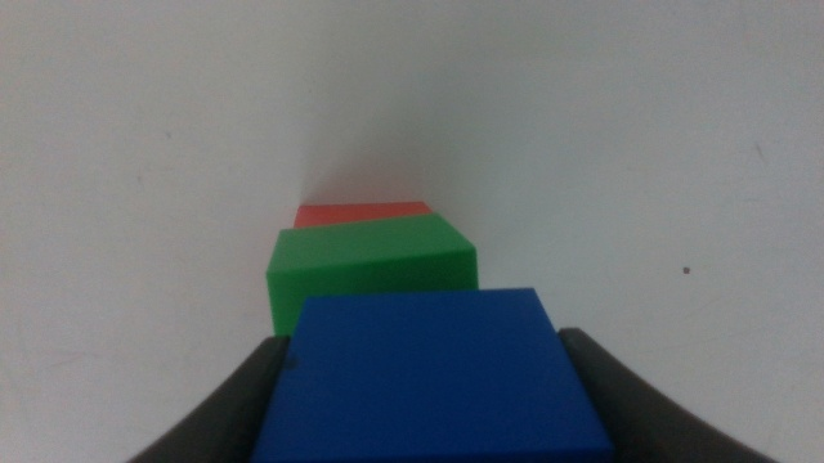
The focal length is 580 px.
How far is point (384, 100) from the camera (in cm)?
22.3
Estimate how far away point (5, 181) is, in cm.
21.0
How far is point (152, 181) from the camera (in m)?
0.22
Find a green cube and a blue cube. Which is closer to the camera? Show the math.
Green cube: pixel (399, 255), depth ≈ 14.1 cm
Blue cube: pixel (428, 374), depth ≈ 10.1 cm
Compare the depths: 10.1 < 14.1
Closer: blue cube
